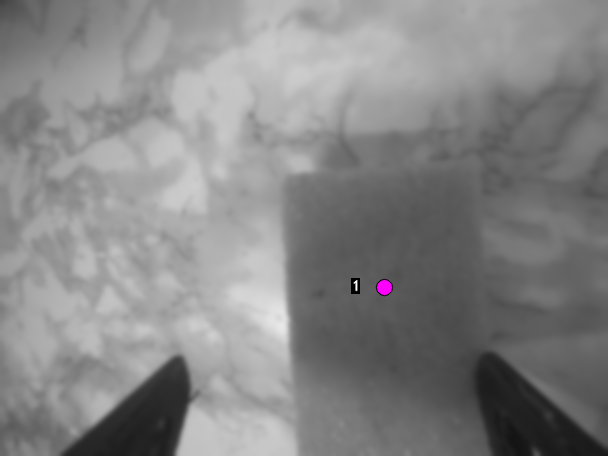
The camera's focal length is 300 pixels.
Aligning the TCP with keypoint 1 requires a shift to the right.
